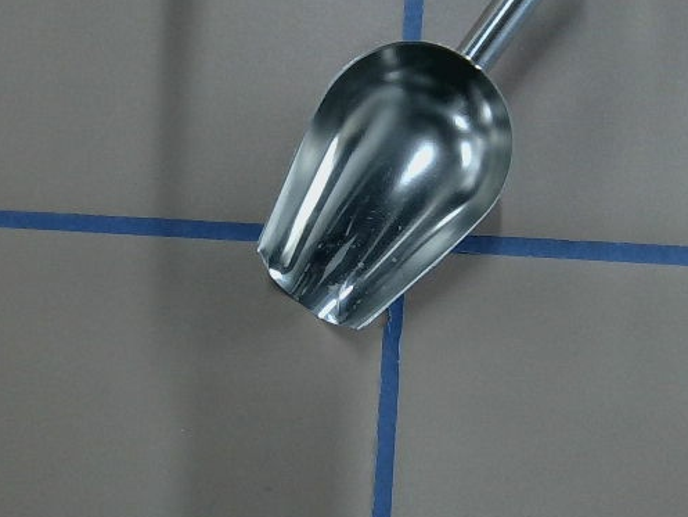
[INFO] depth at the metal scoop at pixel <391, 207>: 32 centimeters
[INFO] estimated depth of point <598, 406>: 33 centimeters
[INFO] point <25, 112> distance from lens: 37 centimeters
[INFO] point <236, 129> depth estimate: 35 centimeters
[INFO] camera proximity point <101, 312> vs point <386, 90>: point <386, 90>
